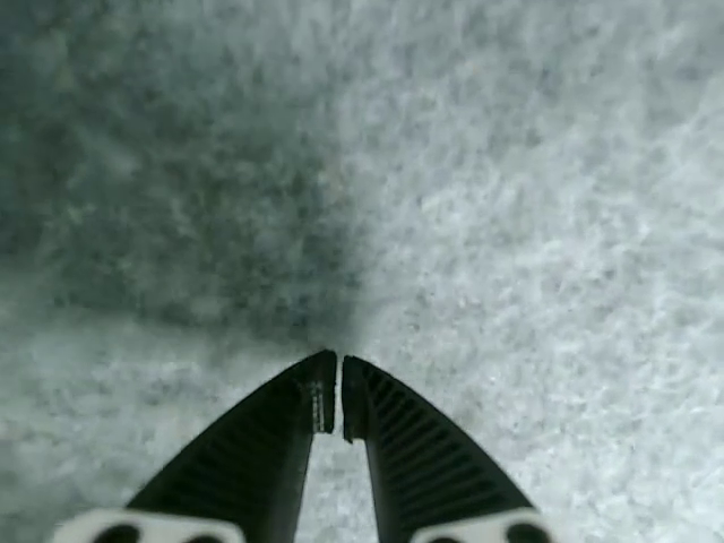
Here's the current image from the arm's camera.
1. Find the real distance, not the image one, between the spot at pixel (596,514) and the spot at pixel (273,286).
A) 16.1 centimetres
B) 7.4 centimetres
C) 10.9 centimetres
C
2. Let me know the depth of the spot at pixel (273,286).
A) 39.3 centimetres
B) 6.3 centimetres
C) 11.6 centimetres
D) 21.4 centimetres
C
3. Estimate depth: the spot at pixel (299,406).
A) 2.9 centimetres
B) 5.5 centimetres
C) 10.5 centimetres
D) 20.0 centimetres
C
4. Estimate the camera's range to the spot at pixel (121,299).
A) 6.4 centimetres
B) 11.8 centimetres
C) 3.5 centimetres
B
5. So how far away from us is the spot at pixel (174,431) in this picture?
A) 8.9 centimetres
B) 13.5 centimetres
B
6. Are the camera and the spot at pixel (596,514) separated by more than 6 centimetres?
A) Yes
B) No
A
